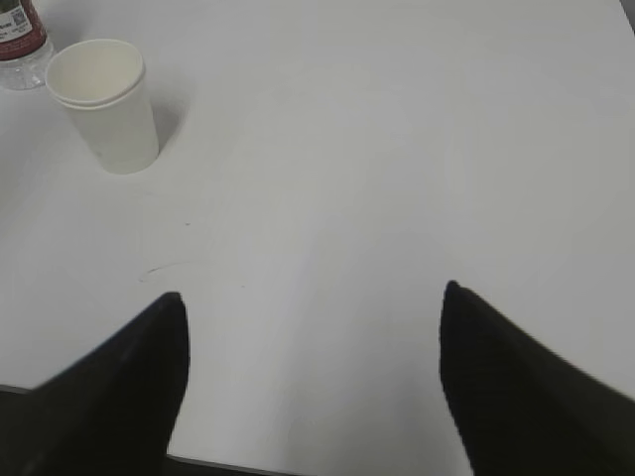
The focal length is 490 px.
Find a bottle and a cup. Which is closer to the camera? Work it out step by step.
Bottle: pixel (27, 52), depth ≈ 44.6 cm
Cup: pixel (95, 76), depth ≈ 38.5 cm
Compare the depths: 38.5 < 44.6
Closer to the camera: cup
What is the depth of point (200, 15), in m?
0.548
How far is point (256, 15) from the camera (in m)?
0.552
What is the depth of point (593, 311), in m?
0.346
